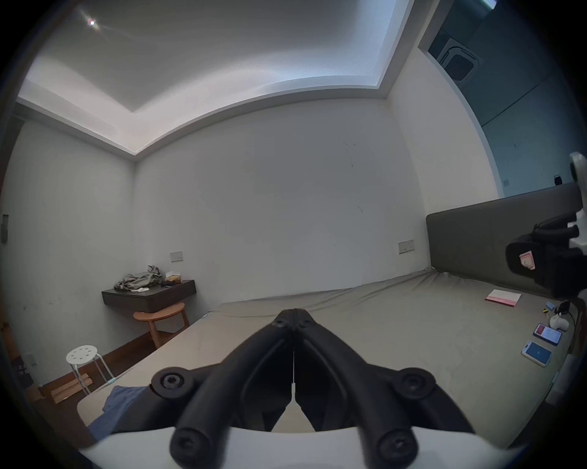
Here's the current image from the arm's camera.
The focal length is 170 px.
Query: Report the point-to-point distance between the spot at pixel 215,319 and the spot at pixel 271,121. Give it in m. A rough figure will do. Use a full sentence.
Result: The real-world distance between the spot at pixel 215,319 and the spot at pixel 271,121 is approximately 1.8 m.
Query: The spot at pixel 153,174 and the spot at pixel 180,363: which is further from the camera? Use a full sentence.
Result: Of the spot at pixel 153,174 and the spot at pixel 180,363, the one farther from the camera is the spot at pixel 153,174.
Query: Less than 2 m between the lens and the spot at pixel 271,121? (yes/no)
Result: yes
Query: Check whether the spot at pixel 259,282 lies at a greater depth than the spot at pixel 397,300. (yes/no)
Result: yes
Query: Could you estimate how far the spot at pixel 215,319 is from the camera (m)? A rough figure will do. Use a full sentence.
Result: The spot at pixel 215,319 sits 1.1 m from the camera.
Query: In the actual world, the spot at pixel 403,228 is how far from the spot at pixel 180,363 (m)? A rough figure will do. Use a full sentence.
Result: The spot at pixel 403,228 and the spot at pixel 180,363 are 1.8 m apart.
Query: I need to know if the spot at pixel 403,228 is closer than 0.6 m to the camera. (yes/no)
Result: no
